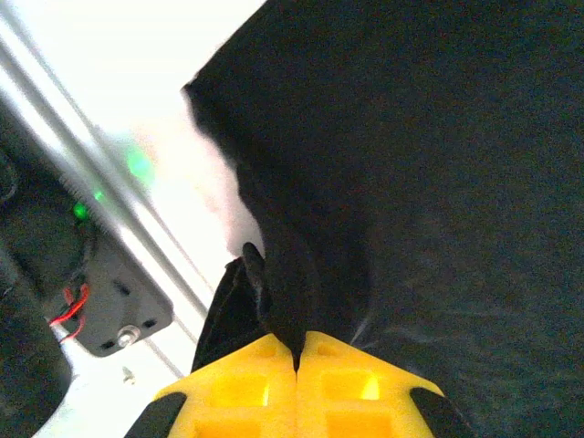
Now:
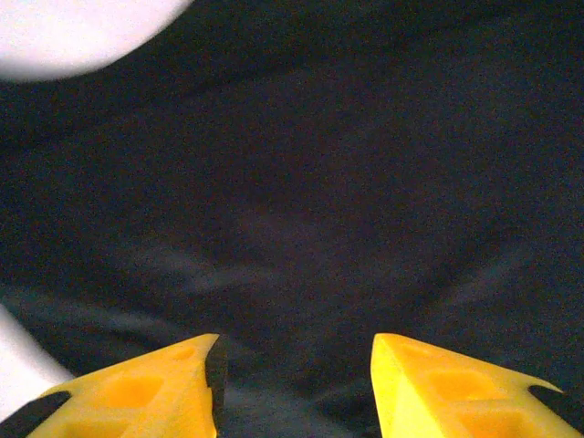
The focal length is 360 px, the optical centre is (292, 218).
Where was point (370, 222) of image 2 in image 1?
out of view
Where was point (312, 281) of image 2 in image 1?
[481, 58]
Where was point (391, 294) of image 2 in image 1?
[543, 76]
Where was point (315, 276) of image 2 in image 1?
[484, 52]
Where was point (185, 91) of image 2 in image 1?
out of view
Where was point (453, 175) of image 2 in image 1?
out of view
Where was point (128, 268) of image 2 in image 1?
[326, 33]
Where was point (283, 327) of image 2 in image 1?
[448, 104]
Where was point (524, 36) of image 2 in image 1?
out of view
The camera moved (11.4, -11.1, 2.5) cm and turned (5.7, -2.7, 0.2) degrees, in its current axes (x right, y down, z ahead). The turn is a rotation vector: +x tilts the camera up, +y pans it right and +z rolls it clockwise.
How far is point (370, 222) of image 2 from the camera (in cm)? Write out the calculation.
Match in image 1: out of view, so can't triangulate
Estimated depth ≈ 18.9 cm
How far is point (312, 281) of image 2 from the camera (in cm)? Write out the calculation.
Match in image 1: (481, 58)
Lens distortion: small
Corrected for the turn = (481, 58) rotated by (-5.7, 2.7, -0.2) degrees = (495, 95)
Shift in y = 95 - 281 = -186 px
Pixels from centre = 95 - 218 = -123 px
Depth = (focal length × move down - pixels from centre × move ahead) / shift = (360 × (-11.1) - (-123) × 2.5) / (-186) = (-3996 - (-307.5)) / (-186) = -3688.5 / (-186) = 19.8 cm
